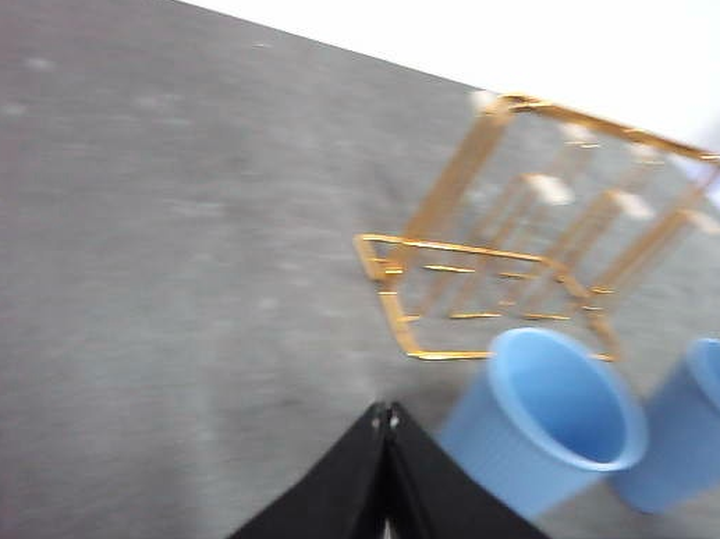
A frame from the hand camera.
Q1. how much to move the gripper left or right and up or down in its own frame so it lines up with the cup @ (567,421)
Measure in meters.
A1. right by 0.100, down by 0.114

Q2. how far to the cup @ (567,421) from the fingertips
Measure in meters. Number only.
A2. 0.240

